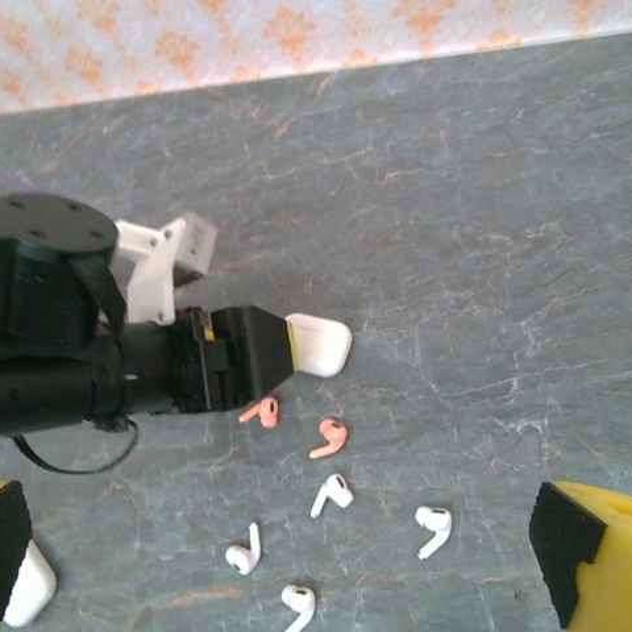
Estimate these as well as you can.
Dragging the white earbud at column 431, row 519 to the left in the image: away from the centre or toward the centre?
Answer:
Toward the centre.
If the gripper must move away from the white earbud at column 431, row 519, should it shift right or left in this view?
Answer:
Left.
